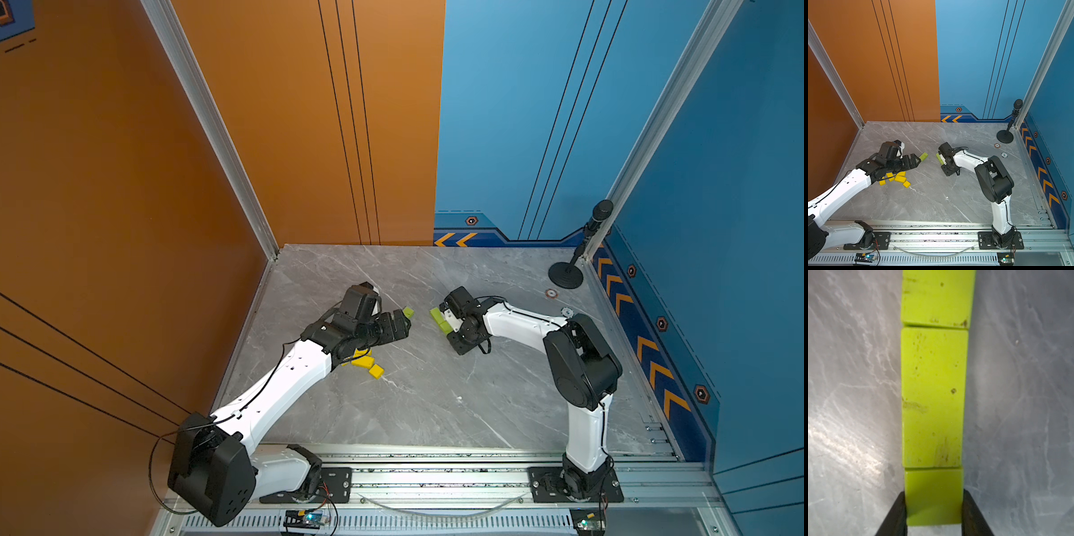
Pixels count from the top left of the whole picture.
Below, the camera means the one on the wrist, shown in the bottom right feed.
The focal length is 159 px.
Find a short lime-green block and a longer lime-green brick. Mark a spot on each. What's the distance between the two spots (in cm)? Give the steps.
Short lime-green block: pixel (933, 486), depth ≈ 8.1 cm
Longer lime-green brick: pixel (933, 395), depth ≈ 7.2 cm
Difference in the image plane ≈ 4.2 cm
Depth difference = 8.1 − 7.2 = 0.9 cm
Straight-line distance = √(difference in the image plane² + depth difference²) = √(4.2² + 0.9²) = 4.3 cm
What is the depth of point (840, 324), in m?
0.079
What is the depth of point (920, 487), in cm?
8.1
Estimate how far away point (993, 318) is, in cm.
8.3
